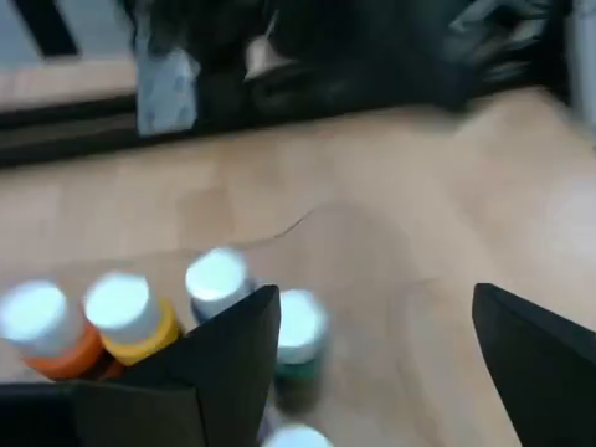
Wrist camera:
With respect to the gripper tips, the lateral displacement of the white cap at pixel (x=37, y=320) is 0.140 metres to the left.
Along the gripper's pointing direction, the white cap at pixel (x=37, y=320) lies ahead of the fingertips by 0.051 metres.
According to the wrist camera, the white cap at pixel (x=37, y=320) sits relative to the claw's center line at 0.041 metres down.
